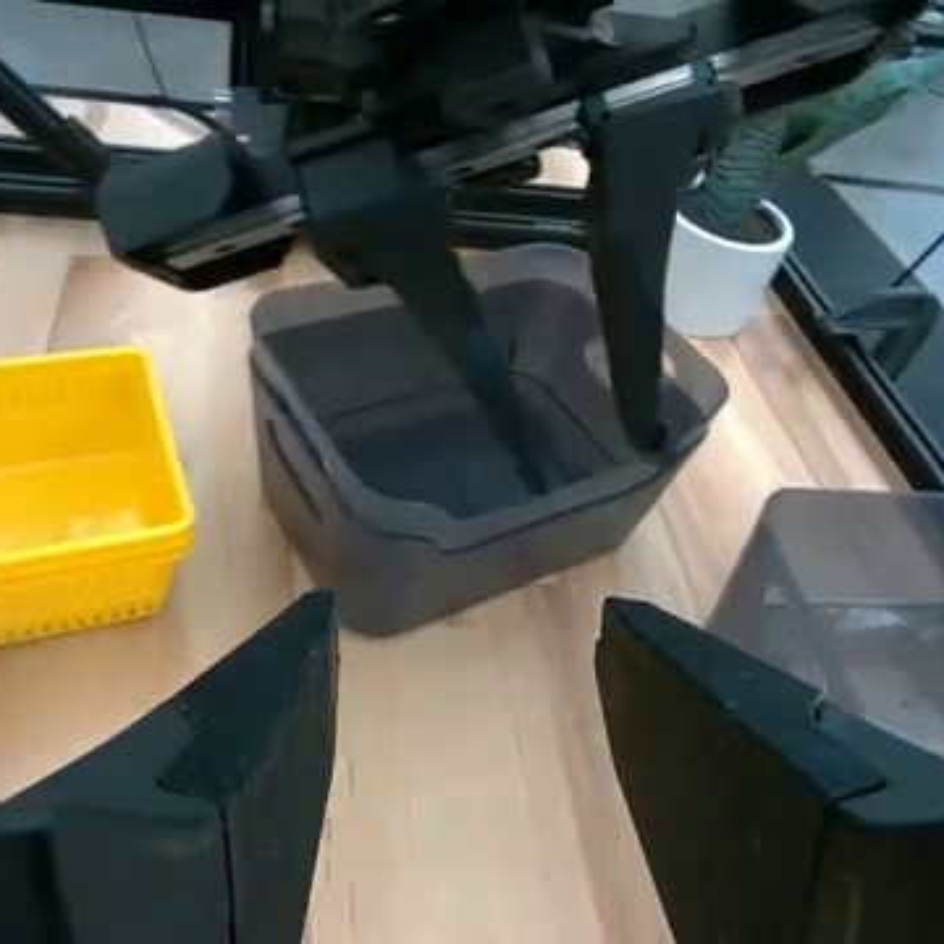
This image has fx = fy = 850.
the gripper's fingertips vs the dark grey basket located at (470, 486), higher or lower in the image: lower
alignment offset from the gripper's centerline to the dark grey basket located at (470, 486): 1.1 inches to the right and 4.5 inches down
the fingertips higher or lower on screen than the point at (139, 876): higher
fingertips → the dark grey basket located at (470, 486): 14.1 inches
